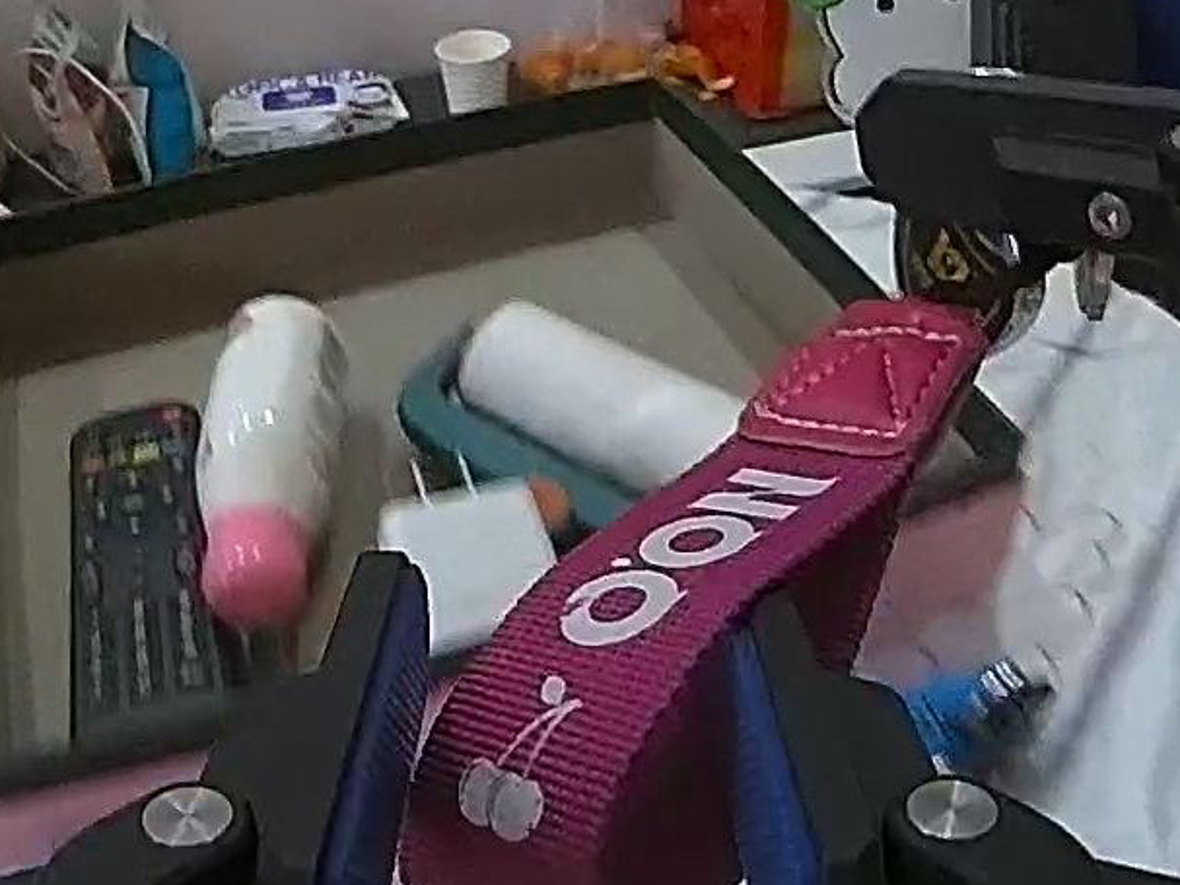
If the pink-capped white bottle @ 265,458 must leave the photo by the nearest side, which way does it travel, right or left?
left

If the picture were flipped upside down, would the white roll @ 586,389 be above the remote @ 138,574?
no

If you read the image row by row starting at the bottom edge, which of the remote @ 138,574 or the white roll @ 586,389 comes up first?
the remote

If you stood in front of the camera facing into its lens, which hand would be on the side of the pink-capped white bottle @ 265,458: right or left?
right

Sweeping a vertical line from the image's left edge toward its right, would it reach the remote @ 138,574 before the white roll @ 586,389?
yes

